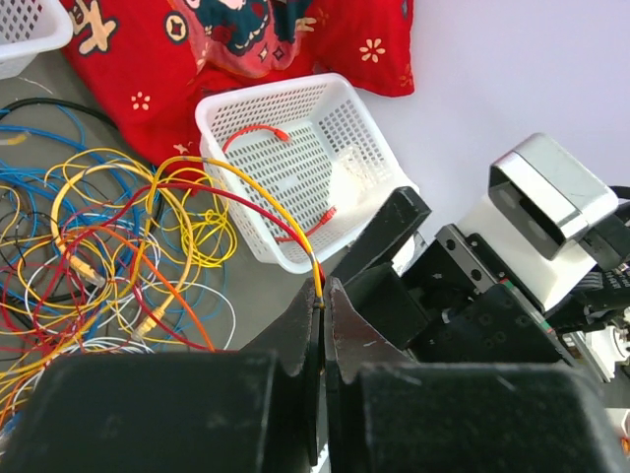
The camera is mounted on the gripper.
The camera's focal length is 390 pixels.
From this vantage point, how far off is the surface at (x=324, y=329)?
about 9.6cm
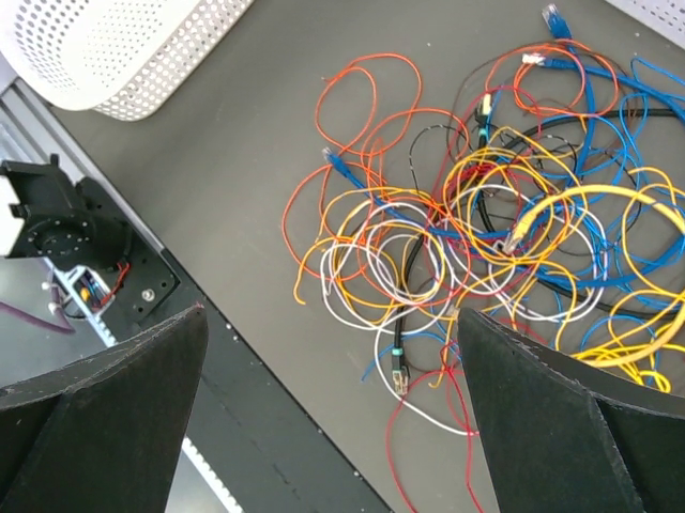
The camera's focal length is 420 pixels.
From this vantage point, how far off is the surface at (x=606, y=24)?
about 42.3cm
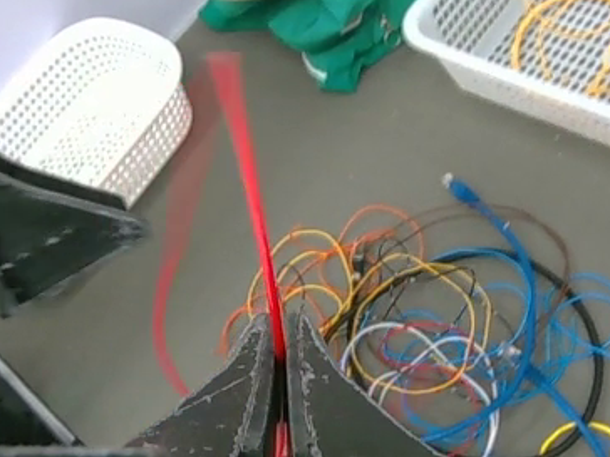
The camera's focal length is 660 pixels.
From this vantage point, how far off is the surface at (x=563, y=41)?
about 68.3cm
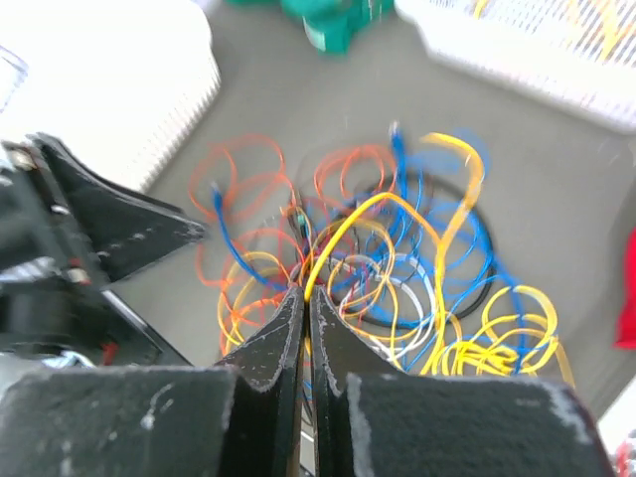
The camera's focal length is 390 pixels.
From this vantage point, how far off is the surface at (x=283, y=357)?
about 8.2cm
